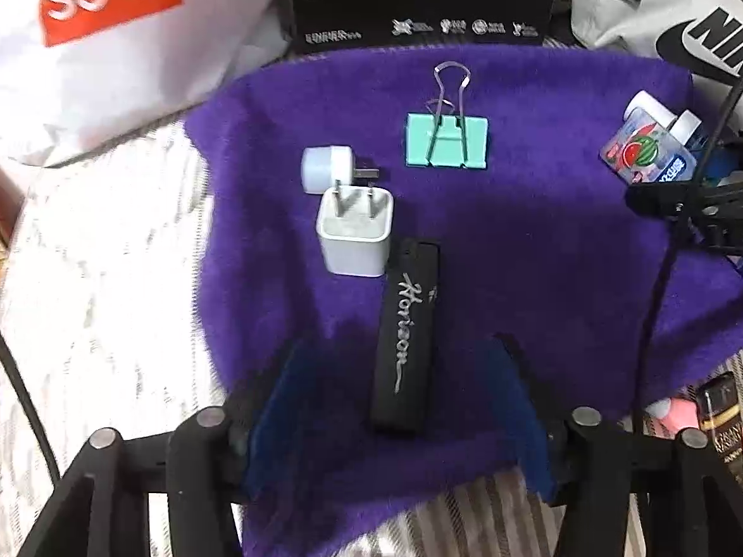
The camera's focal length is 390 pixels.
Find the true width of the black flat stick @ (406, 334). Best guess: 0.020 meters.
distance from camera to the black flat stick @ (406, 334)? 0.139 meters or so.
